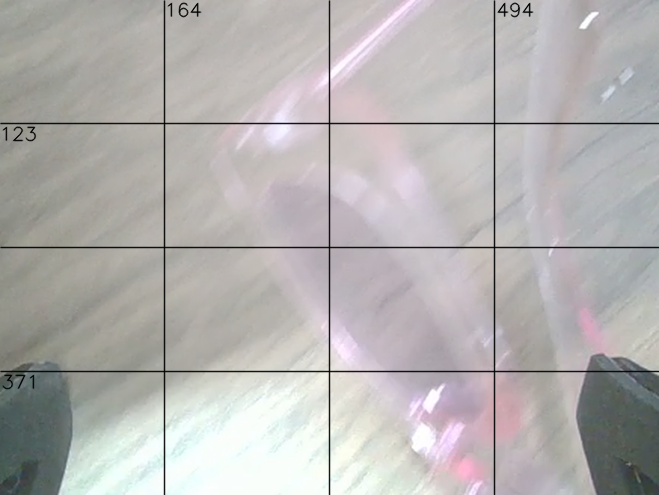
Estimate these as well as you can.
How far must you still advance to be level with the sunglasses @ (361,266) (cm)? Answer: About 3.2 cm.
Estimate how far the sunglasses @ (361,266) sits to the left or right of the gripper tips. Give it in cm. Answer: Approximately 0.8 cm to the right.
